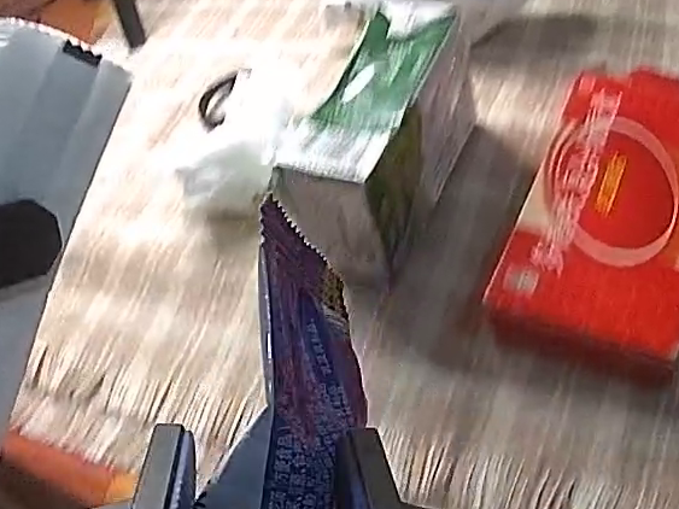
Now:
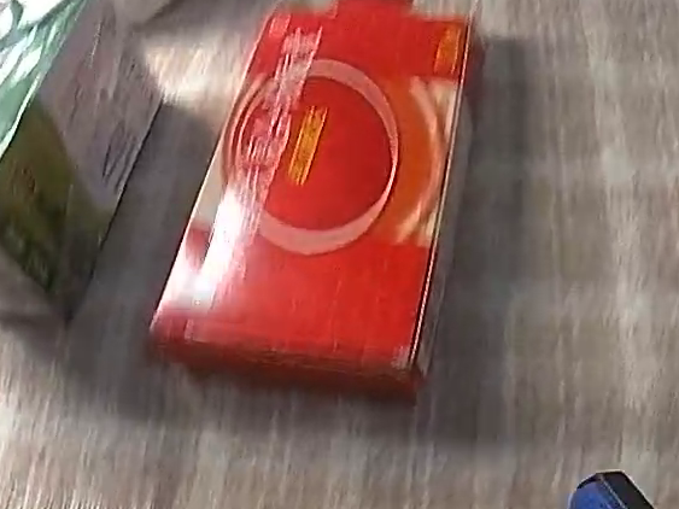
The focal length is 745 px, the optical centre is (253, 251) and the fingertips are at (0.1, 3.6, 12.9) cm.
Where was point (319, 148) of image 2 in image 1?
[620, 187]
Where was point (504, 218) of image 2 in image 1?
out of view
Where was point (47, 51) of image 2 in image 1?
[422, 64]
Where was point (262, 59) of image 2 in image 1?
[574, 108]
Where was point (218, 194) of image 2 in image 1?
[540, 208]
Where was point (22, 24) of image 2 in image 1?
[389, 36]
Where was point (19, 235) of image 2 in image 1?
[388, 208]
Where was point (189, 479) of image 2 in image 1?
[484, 423]
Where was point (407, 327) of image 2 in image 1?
[678, 332]
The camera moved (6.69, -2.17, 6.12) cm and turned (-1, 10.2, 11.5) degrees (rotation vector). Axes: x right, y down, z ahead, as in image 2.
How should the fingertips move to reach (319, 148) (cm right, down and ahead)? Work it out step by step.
In image 1: (620, 187)
Lens distortion: too large to triangulate
Estimated depth ≈ 22.7 cm
Right of the camera = (x - centre x) × depth / focal length = (319 - 253) × 22.7 / 745 = 2.0 cm
Down from the camera = (y - centre y) × depth / focal length = (148 - 251) × 22.7 / 745 = -3.1 cm
Offset = (right, down, depth) - fingertips = (2.0, -3.1, 22.7) - (0.1, 3.6, 12.9) = (1.9, -6.7, 9.8) cm
Between the fingers? no
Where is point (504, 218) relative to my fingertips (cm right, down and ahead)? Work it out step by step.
In image 1: out of view, so can't triangulate
Estimated depth ≈ 22.4 cm
Right of the camera ≈ 7.9 cm
Down from the camera ≈ -1.0 cm
Offset = (right, down, depth) - fingertips = (7.9, -1.0, 22.4) - (0.1, 3.6, 12.9) = (7.8, -4.6, 9.5) cm
Between the fingers? no
